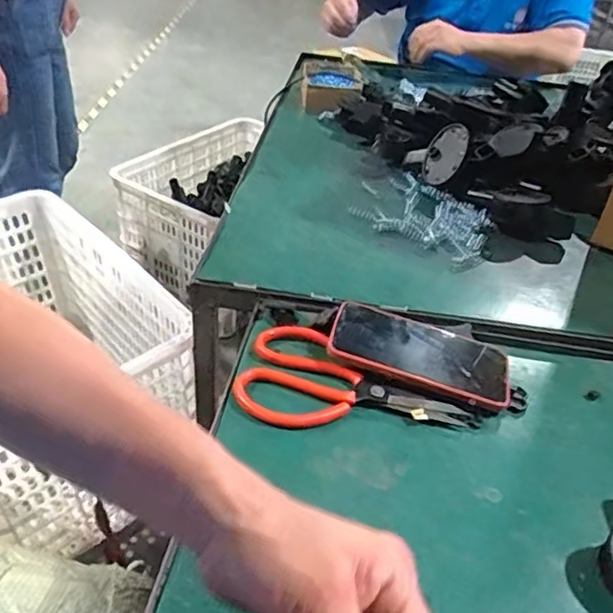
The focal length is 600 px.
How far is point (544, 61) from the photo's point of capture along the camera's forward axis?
1102mm

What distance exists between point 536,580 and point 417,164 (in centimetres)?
60.0

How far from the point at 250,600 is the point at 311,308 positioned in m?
0.36

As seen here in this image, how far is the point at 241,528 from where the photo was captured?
0.25m

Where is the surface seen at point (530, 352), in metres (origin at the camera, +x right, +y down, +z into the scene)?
(0.215, 0.045, 0.572)

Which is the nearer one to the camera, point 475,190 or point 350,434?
point 350,434

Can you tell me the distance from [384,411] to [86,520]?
72.5 cm

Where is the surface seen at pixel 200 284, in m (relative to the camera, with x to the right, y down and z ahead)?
(-0.111, -0.023, 0.620)

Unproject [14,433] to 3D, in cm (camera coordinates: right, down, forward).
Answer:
(-15.6, 6.8, 31.9)

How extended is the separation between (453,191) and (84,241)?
76.6 cm

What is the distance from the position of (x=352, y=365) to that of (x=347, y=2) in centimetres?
85.0

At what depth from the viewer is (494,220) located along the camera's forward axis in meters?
0.75

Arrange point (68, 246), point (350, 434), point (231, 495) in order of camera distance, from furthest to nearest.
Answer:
point (68, 246)
point (350, 434)
point (231, 495)

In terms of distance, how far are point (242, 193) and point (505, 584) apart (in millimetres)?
550

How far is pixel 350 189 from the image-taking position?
2.769 ft

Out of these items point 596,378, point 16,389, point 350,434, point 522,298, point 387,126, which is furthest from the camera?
point 387,126

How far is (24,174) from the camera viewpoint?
1.26 meters

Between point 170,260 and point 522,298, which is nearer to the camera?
point 522,298

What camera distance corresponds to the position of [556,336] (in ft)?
1.95

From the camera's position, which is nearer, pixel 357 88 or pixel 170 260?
pixel 357 88

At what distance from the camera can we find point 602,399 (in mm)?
527

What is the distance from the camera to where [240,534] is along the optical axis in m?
0.25

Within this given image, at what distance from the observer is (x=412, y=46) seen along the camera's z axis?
1195 mm
